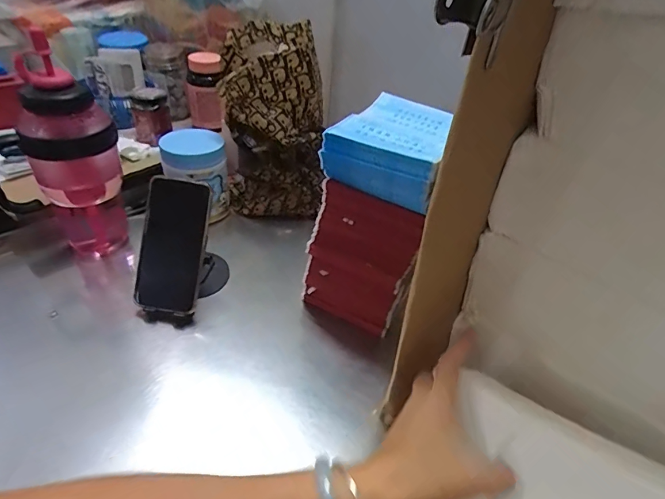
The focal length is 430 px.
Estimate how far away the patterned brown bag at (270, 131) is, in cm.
72.5
